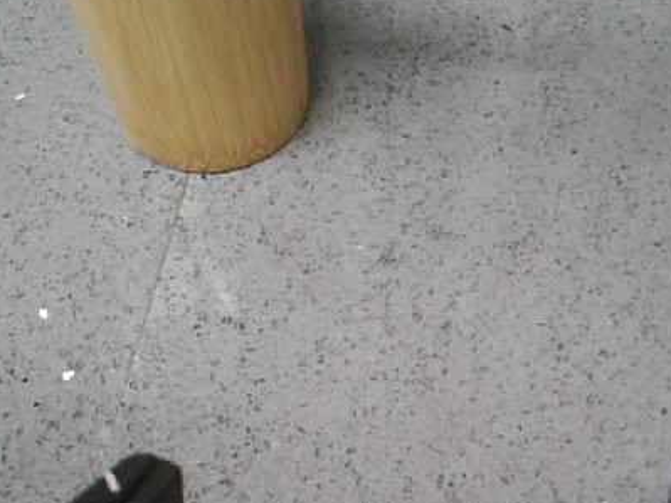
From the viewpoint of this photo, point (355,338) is 29.9 cm away.
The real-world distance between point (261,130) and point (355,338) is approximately 9.2 cm.
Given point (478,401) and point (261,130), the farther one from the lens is point (261,130).
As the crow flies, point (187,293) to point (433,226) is 9.7 cm.
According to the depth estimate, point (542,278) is 30.7 cm from the camera.
